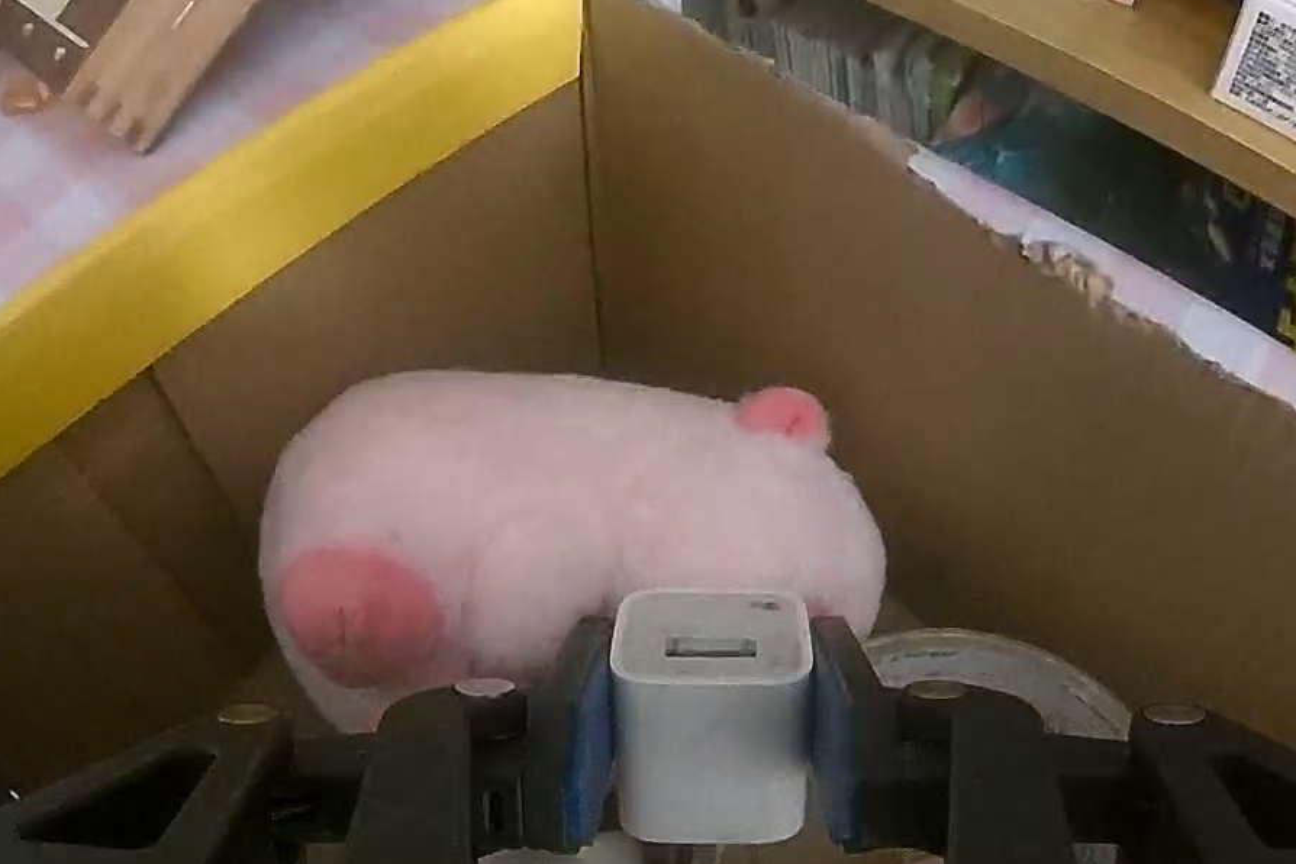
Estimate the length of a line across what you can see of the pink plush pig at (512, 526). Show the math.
True span ≈ 9.6 cm
Edges: (258, 575), (839, 465)
Apparent span = sqrt((839 - 258)^2 + (575 - 465)^2) = 591 px
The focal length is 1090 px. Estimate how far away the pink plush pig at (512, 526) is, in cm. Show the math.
Distance = focal length * true span / apparent span = 1090 * 9.6 / 591 = 17.7 cm
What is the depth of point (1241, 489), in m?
0.137
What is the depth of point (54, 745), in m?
0.175
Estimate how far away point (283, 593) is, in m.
0.147
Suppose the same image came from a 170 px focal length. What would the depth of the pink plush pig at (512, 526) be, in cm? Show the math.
Distance = focal length * true span / apparent span = 170 * 9.6 / 591 = 2.8 cm
